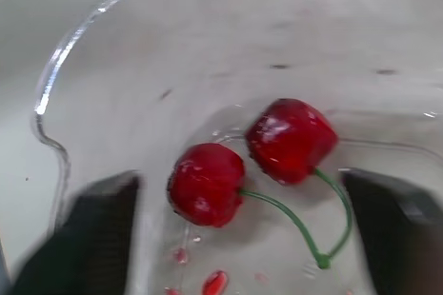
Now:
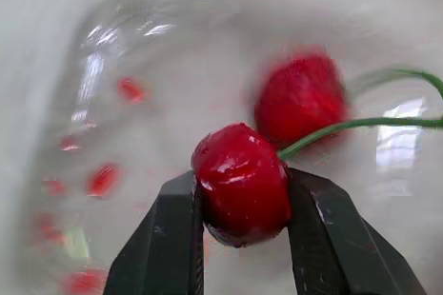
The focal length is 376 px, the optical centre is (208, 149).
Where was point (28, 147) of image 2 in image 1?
[149, 260]
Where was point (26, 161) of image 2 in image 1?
[148, 273]
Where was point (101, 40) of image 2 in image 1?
hidden
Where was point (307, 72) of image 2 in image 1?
moved
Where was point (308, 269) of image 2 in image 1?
on the gripper
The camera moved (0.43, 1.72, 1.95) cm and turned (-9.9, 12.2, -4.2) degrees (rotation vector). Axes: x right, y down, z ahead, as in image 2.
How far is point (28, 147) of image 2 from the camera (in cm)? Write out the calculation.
Match in image 1: (149, 260)
Lens distortion: small
With the camera's turn undone = (149, 260) rotated by (9.9, -12.2, 4.2) degrees = (60, 189)
Shift in y = 189 - 147 = 42 px
Pixels from centre = 189 - 149 = 40 px
Depth = (focal length * move down - pixels from centre * move ahead) / shift = (376 * 1.72 - 40 * 1.95) / 42 = (646.72 - 78) / 42 = 568.72 / 42 = 13.5 cm
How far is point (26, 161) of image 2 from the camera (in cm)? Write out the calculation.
Match in image 1: (148, 273)
Lens distortion: small
With the camera's turn undone = (148, 273) rotated by (9.9, -12.2, 4.2) degrees = (59, 202)
Shift in y = 202 - 161 = 41 px
Pixels from centre = 202 - 149 = 53 px
Depth = (focal length * move down - pixels from centre * move ahead) / shift = (376 * 1.72 - 53 * 1.95) / 41 = (646.72 - 103.35) / 41 = 543.37 / 41 = 13.3 cm
